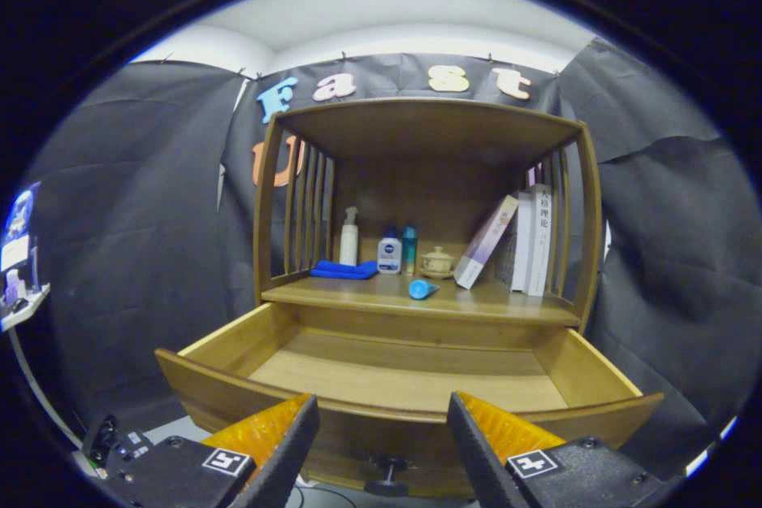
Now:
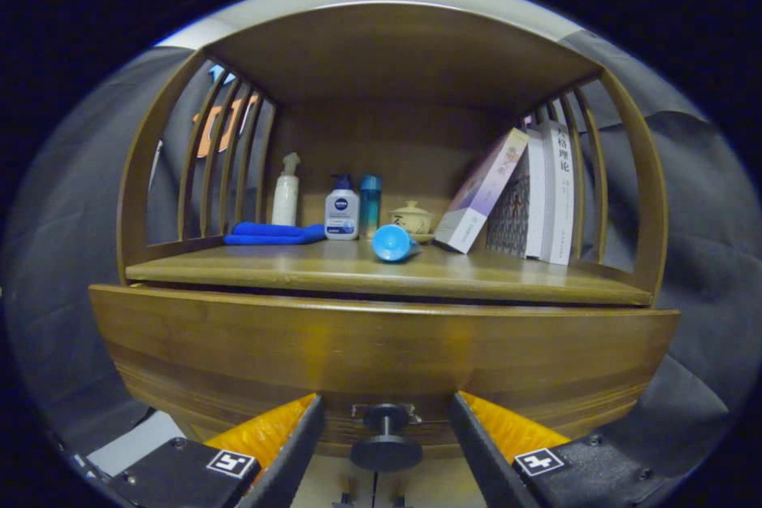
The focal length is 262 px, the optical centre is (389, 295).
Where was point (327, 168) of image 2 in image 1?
[378, 216]
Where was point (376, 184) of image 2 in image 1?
[413, 233]
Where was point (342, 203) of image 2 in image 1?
[389, 248]
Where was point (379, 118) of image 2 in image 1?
[414, 165]
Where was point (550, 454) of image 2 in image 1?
on the gripper
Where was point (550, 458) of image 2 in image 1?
on the gripper
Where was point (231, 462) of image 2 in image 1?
on the gripper
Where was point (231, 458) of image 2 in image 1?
on the gripper
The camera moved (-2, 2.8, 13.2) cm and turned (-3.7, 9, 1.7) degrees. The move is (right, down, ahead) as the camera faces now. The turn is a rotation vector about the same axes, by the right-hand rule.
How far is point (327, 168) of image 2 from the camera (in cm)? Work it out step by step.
In image 1: (378, 216)
Lens distortion: too large to triangulate
Depth by eye ≈ 51.1 cm
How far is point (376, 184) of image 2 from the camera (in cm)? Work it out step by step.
In image 1: (413, 233)
Lens distortion: too large to triangulate
Depth by eye ≈ 49.7 cm
